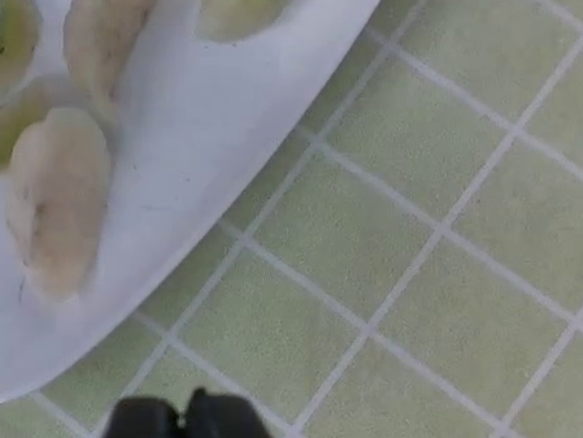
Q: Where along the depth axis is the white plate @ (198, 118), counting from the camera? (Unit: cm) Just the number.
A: 38
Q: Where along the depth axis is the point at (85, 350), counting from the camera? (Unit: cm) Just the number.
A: 35
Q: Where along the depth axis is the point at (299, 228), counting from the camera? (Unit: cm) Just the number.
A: 38
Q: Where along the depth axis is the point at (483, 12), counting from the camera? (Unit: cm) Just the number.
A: 39
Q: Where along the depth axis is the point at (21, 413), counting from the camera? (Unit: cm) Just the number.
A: 36
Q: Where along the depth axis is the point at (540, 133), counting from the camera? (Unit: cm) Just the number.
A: 38
